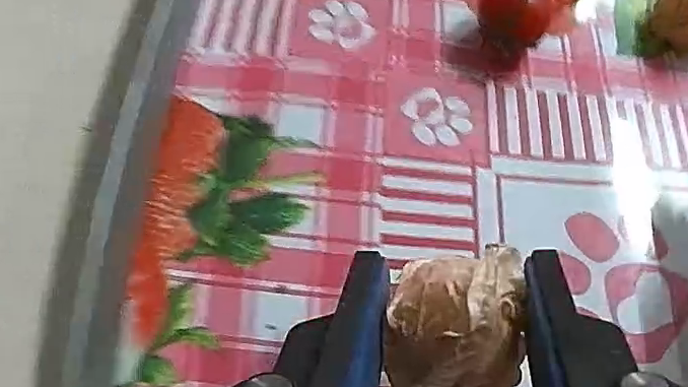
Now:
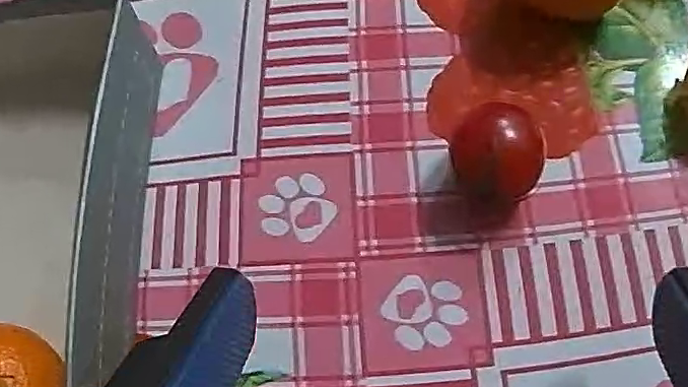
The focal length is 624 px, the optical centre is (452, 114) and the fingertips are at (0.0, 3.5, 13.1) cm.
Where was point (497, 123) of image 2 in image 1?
out of view
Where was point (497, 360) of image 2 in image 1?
[494, 165]
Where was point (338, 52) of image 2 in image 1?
out of view
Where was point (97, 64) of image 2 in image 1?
out of view
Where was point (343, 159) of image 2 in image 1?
out of view
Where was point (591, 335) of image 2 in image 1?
[569, 163]
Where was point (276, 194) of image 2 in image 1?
[325, 11]
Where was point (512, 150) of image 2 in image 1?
[530, 9]
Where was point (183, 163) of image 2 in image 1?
out of view
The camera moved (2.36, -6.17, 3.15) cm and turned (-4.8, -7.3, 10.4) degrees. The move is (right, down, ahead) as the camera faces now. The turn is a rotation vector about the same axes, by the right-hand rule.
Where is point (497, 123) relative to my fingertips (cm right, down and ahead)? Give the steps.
Same point in image 1: out of view, so can't triangulate
Depth by eye ≈ 14.5 cm
Right of the camera = (x - centre x) × depth / focal length = (497 - 452) × 14.5 / 624 = 1.0 cm
Down from the camera = (y - centre y) × depth / focal length = (123 - 114) × 14.5 / 624 = 0.2 cm
Offset = (right, down, depth) - fingertips = (1.0, 0.2, 14.5) - (0.0, 3.5, 13.1) = (1.0, -3.3, 1.4) cm
Would closing now pinch that exact spot? no
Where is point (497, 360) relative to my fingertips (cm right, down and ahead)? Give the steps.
Same point in image 1: (494, 165)
Lens distortion: significant, but it mostly cancels in the depth
Without the rotation = (494, 165) rotated by (4.8, 7.3, -10.4) degrees = (578, 97)
Shift in y = 97 - 360 = -263 px
Pixels from centre = 97 - 114 = -17 px
Depth = (focal length × move down - pixels from centre × move ahead) / shift = (624 × (-6.17) - (-17) × 3.15) / (-263) = (-3850.08 - (-53.55)) / (-263) = -3796.53 / (-263) = 14.4 cm
Right of the camera ≈ 1.1 cm
Down from the camera ≈ 6.0 cm
Offset = (right, down, depth) - fingertips = (1.1, 6.0, 14.4) - (0.0, 3.5, 13.1) = (1.1, 2.5, 1.3) cm
Would closing now pinch that exact spot? no
